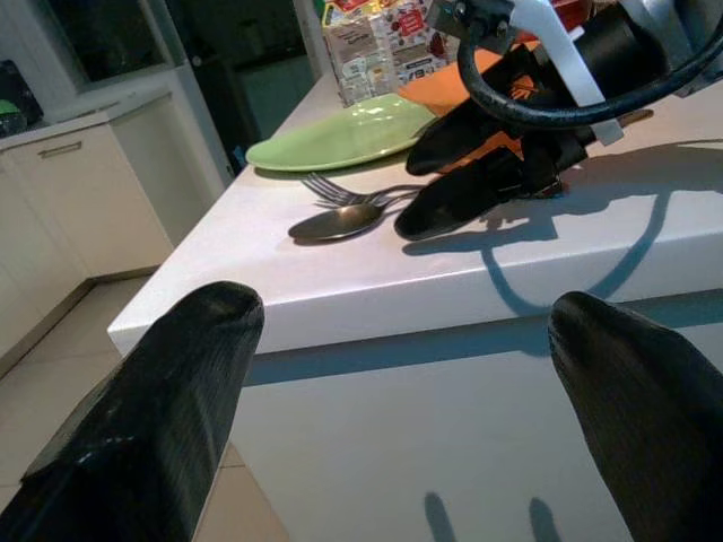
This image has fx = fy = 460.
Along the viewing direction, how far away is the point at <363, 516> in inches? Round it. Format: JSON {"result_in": 16}
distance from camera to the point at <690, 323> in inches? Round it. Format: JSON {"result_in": 10}
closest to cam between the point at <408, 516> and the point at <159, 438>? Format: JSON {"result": "point at <159, 438>"}
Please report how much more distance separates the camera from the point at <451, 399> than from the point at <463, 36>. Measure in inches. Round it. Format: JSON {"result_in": 5}
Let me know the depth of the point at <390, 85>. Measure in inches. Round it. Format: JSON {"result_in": 23}
